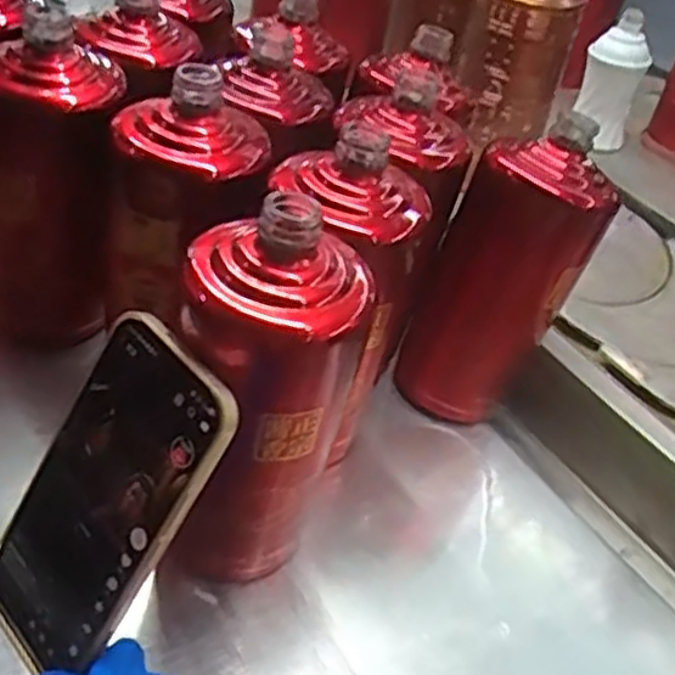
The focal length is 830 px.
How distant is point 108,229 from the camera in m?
0.474

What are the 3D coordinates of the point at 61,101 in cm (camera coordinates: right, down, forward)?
(-15.0, -12.8, 44.7)

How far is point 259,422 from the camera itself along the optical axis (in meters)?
0.350

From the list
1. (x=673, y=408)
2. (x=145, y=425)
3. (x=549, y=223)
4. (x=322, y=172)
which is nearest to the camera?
(x=145, y=425)

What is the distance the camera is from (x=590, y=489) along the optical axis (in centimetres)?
56.2

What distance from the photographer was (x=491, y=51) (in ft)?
2.076

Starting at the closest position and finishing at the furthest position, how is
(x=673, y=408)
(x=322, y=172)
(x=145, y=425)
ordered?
(x=145, y=425)
(x=322, y=172)
(x=673, y=408)

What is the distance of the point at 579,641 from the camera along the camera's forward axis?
17.22 inches

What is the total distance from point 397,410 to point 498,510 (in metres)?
0.092

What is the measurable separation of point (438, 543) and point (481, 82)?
14.41 inches

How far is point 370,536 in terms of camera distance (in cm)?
47.0

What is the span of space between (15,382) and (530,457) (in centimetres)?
34.7

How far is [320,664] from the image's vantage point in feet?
1.319

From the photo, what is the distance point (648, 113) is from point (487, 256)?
44.9 centimetres

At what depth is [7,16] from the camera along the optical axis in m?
0.526

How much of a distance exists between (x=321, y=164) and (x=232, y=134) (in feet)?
0.175

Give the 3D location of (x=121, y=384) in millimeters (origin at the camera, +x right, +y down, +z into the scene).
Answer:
(-93, 20, 353)

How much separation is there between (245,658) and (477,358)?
22.8 cm

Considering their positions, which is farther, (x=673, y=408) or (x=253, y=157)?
(x=673, y=408)

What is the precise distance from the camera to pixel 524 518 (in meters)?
0.501

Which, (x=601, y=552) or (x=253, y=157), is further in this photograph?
(x=601, y=552)

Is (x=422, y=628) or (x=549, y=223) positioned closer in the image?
(x=422, y=628)

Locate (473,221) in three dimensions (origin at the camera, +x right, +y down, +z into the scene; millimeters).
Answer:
(82, -69, 503)
